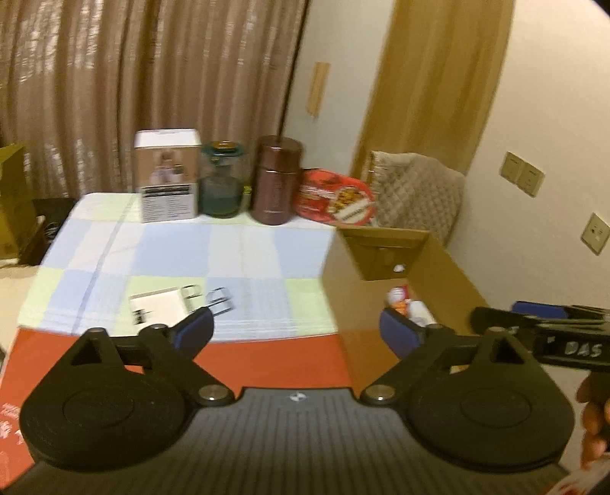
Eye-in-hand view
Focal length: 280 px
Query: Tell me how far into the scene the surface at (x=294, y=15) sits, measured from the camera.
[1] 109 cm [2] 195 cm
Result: [1]
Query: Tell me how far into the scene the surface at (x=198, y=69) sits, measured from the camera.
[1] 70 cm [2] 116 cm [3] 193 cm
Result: [2]
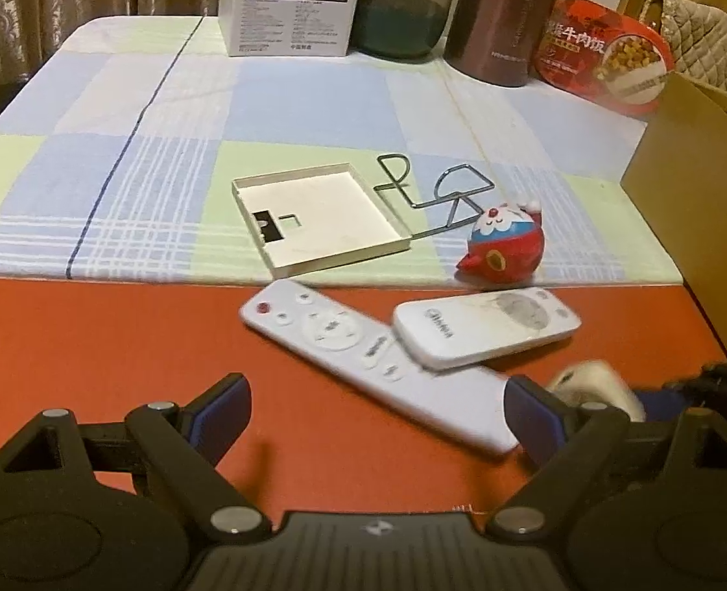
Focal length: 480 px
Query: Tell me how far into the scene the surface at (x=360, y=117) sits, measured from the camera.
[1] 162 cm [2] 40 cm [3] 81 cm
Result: [2]
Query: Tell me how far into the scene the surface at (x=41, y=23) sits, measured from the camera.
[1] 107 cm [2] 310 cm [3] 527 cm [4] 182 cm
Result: [1]
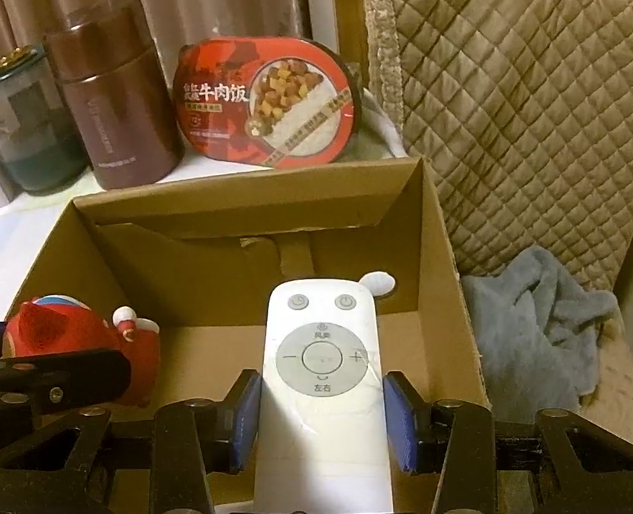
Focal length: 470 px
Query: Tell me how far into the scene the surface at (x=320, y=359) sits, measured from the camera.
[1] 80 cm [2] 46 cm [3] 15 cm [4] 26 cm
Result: [3]
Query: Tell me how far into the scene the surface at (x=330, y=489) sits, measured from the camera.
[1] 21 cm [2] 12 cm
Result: [2]
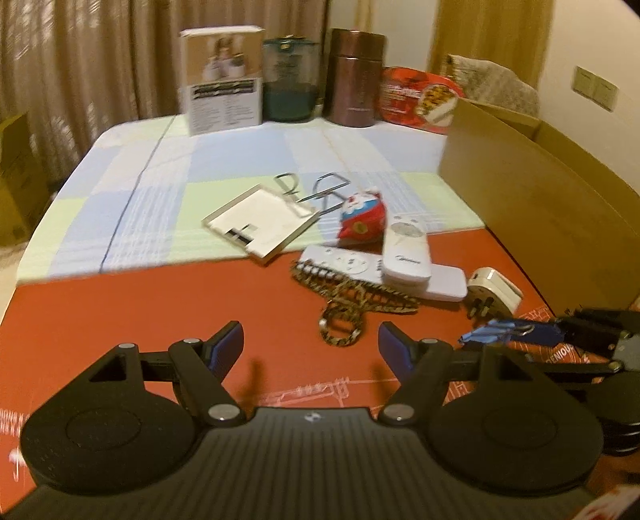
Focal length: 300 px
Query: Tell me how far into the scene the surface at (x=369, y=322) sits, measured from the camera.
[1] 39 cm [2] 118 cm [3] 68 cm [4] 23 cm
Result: [4]
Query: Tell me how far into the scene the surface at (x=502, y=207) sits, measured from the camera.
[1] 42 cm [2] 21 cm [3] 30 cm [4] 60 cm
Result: [3]
